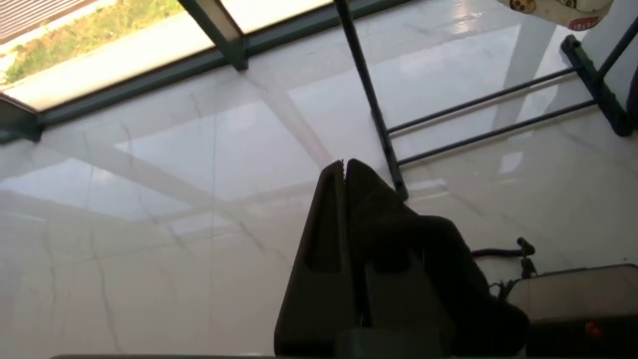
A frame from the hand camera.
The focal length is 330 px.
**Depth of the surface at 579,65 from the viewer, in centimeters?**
105.4 cm

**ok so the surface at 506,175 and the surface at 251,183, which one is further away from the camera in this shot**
the surface at 251,183

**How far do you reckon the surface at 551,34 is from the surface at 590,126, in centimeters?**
35.8 cm

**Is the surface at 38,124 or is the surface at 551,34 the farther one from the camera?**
the surface at 38,124

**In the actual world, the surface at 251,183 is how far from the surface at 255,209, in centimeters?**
10.5 cm

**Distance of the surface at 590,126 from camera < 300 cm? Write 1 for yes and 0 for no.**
1

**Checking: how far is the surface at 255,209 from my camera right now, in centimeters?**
118.9 cm

